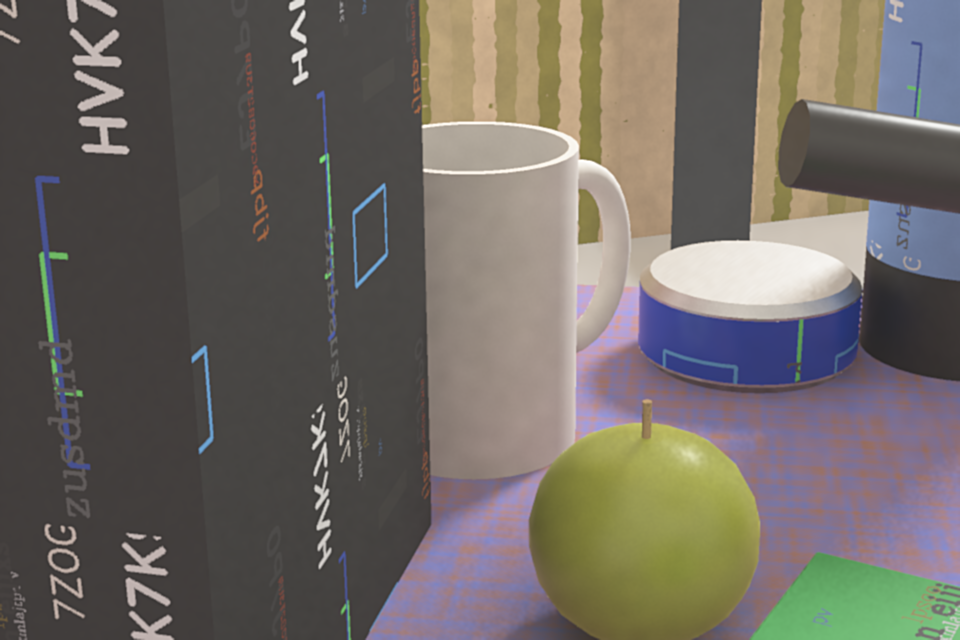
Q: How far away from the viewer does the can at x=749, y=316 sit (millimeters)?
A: 570
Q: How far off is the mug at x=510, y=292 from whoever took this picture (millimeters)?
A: 498
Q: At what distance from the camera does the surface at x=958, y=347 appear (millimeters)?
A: 587
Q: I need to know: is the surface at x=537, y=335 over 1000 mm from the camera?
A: No
